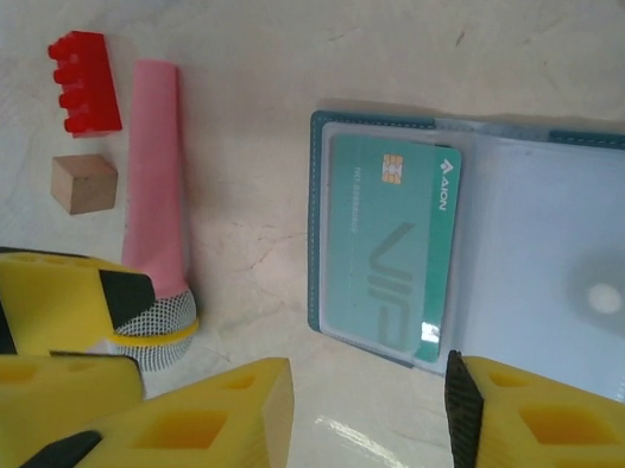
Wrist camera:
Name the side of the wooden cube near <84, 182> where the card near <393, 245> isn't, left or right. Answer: Left
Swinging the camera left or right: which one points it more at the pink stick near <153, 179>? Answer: Left
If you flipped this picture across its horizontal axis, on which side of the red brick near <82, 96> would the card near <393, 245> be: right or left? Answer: Right
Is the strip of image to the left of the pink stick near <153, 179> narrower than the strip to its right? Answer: Yes
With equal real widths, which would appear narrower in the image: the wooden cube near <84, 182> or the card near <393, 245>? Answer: The wooden cube
